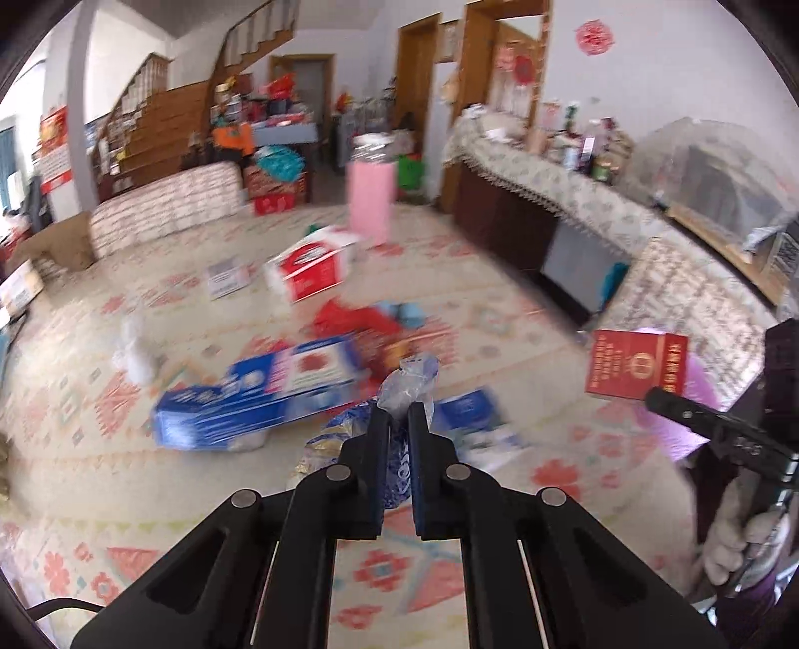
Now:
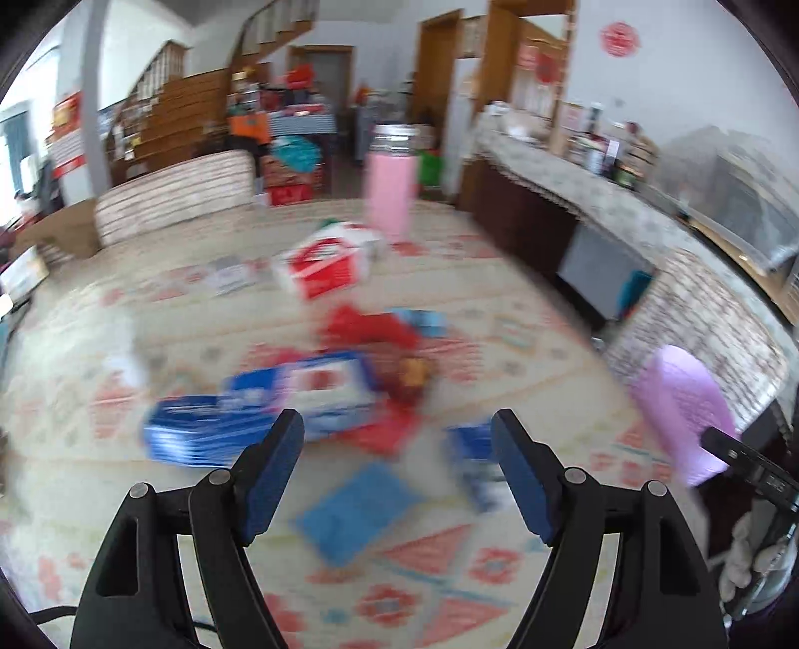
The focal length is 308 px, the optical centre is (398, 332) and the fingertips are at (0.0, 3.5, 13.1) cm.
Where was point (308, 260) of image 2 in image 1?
[296, 263]
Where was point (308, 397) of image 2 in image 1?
[299, 378]
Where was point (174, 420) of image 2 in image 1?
[180, 406]
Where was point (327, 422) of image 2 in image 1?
[316, 397]
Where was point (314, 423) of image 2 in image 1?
[305, 399]
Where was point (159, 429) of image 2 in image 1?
[168, 414]
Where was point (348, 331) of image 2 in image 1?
[335, 323]
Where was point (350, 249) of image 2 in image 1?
[336, 251]
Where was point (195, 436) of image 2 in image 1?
[200, 418]
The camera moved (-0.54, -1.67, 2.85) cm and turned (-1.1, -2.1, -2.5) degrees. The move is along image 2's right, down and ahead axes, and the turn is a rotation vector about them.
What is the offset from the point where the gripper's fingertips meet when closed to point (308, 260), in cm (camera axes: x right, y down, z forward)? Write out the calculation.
Same point in image 1: (296, 263)
Lens distortion: small
With the camera's turn undone = (296, 263) rotated by (1.1, 2.1, 2.5) degrees = (311, 253)
Parallax in y = 253 - 260 = -7 px, too small to triangulate
Depth by eye ≈ 33.0 cm
Right of the camera ≈ -10.1 cm
Down from the camera ≈ -8.1 cm
From the fingertips = (right, down, depth) - fingertips = (-10.1, -8.1, 33.0) - (0.0, 3.5, 13.1) = (-10.1, -11.6, 19.9) cm
Between the fingers? no
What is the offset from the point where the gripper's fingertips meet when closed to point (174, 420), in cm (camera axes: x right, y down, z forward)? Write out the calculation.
Same point in image 1: (180, 406)
Lens distortion: too large to triangulate
Depth by eye ≈ 17.4 cm
Right of the camera ≈ -16.4 cm
Down from the camera ≈ 6.5 cm
From the fingertips = (right, down, depth) - fingertips = (-16.4, 6.5, 17.4) - (0.0, 3.5, 13.1) = (-16.4, 3.0, 4.3) cm
Between the fingers? no
